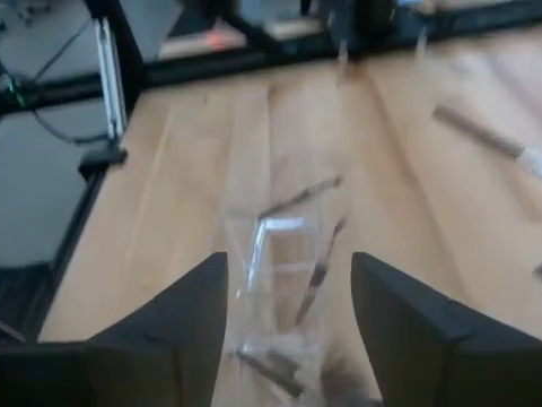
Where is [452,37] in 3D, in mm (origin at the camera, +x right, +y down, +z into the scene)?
(252, -230, 517)

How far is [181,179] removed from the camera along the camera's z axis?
39.9 cm

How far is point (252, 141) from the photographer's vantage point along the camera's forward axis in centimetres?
42.5

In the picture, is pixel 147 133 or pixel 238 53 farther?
pixel 238 53

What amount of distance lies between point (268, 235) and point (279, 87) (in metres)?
0.254

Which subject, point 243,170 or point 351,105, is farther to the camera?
point 351,105

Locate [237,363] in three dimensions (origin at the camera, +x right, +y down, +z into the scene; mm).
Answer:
(-23, 112, 254)

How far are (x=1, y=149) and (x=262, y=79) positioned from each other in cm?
232.3

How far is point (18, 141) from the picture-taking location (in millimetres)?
2198

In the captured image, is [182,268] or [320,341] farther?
[182,268]

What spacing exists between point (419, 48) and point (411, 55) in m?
0.019

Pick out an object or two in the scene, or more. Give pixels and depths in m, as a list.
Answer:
- tray (278,266): 0.303 m

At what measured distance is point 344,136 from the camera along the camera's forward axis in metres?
0.407

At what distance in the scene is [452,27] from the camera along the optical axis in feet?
1.676

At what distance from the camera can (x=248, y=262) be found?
1.018 ft

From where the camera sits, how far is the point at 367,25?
511 mm

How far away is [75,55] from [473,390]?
11.656ft

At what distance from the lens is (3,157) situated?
210.2 cm
